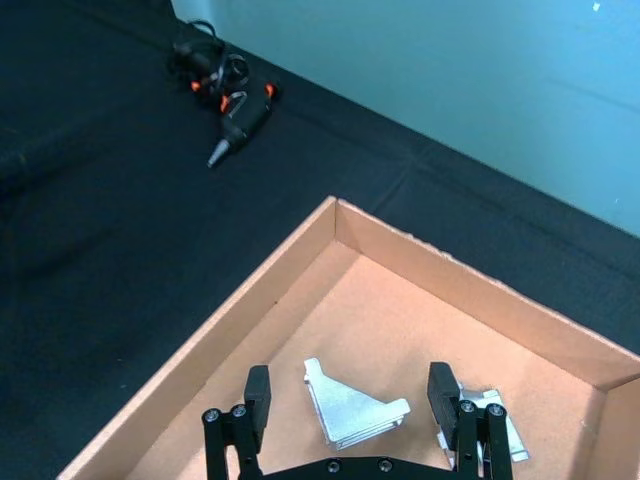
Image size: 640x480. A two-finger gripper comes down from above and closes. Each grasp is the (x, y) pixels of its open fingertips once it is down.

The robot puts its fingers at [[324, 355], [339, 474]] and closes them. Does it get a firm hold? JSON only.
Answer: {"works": true}

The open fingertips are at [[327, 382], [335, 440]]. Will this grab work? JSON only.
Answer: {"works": false, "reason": "too_narrow"}

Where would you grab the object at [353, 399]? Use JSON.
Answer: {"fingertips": [[317, 470], [356, 384]]}

